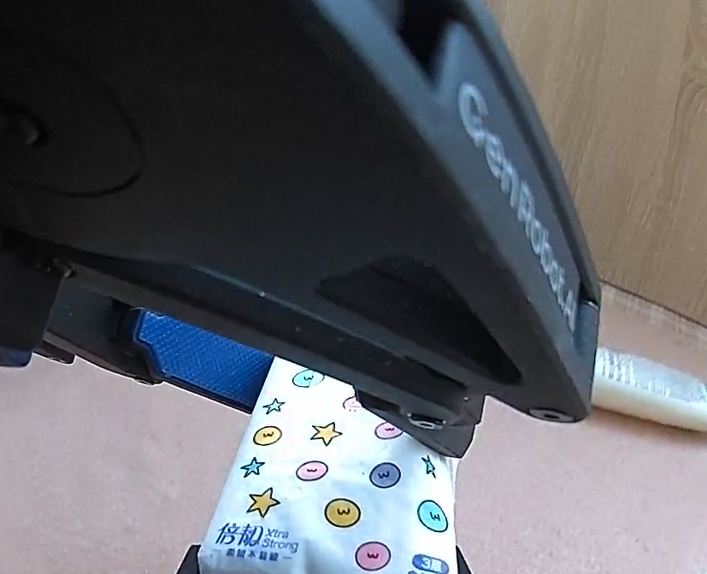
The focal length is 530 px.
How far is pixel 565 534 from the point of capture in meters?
0.203

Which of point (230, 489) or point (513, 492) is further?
point (513, 492)

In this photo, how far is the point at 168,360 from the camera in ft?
0.428

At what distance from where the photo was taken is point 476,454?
0.808ft

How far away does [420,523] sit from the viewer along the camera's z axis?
0.096 m

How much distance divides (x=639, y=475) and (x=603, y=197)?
0.865 ft

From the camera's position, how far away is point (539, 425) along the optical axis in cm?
26.7

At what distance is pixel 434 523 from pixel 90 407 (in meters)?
0.235

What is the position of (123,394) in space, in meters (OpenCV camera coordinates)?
(-0.131, 0.056, 0.276)

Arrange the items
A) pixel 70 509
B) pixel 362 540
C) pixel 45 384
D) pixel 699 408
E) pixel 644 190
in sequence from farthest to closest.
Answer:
pixel 644 190 > pixel 45 384 > pixel 699 408 > pixel 70 509 > pixel 362 540

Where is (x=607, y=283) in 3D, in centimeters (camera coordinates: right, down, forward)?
(22.4, -1.4, 43.5)

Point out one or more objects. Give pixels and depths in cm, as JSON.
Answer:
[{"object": "tissue pack", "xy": [337, 523], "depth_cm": 9.4}, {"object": "lotion tube", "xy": [660, 394], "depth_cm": 26.3}]

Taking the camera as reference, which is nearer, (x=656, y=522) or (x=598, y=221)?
(x=656, y=522)

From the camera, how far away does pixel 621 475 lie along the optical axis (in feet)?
0.774

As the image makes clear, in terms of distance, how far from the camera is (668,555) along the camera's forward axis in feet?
0.626

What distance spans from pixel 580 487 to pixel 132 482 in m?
0.218

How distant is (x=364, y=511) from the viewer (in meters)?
0.096

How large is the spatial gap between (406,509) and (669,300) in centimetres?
40.5
